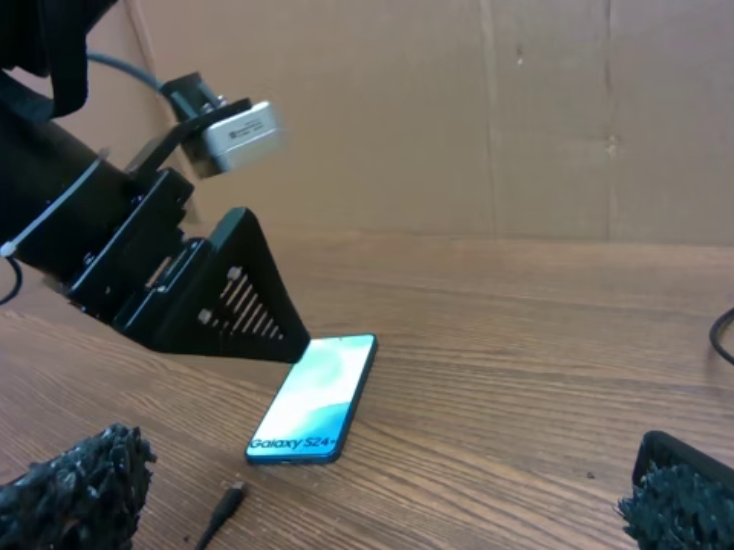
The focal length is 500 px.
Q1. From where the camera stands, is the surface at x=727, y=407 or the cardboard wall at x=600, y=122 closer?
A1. the surface at x=727, y=407

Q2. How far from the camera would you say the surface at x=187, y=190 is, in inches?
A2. approximately 8.5 in

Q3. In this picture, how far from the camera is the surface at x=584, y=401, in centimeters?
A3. approximately 35.7 cm

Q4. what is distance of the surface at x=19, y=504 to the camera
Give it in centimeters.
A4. approximately 6.6 cm

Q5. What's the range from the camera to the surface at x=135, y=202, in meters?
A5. approximately 0.220 m

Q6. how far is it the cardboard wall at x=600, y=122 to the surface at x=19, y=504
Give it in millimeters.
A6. approximately 606 mm

